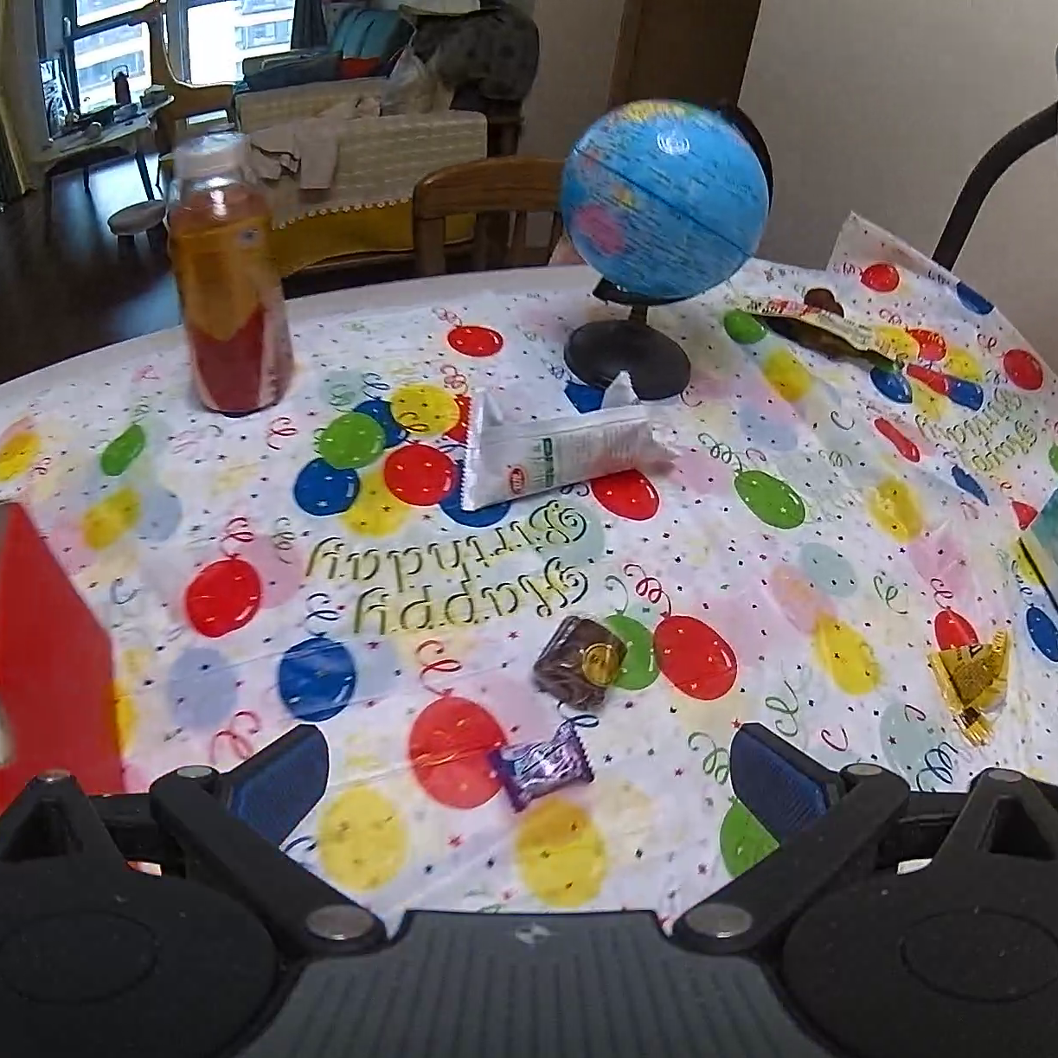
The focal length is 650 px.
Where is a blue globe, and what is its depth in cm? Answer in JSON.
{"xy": [663, 200], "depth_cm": 32.2}
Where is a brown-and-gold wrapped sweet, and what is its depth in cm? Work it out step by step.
Pixel: (581, 662)
Endpoints: (559, 702), (601, 623)
Apparent size = √((601 - 559)² + (702 - 623)²) = 89 px
Actual size ≈ 4.1 cm
Depth = focal length · actual size / apparent size = 650 · 4.1 / 89 = 29.9 cm
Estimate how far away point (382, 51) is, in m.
2.078
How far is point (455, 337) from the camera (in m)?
0.479
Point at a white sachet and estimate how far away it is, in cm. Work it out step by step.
Pixel: (558, 451)
Endpoints: (466, 454), (650, 415)
Apparent size = √((650 - 466)² + (454 - 415)²) = 188 px
Actual size ≈ 10.9 cm
Depth = focal length · actual size / apparent size = 650 · 10.9 / 188 = 37.7 cm
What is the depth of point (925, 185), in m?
0.656
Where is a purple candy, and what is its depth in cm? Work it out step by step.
Pixel: (539, 765)
Endpoints: (502, 783), (584, 749)
Apparent size = √((584 - 502)² + (783 - 749)²) = 89 px
Actual size ≈ 3.8 cm
Depth = focal length · actual size / apparent size = 650 · 3.8 / 89 = 27.8 cm
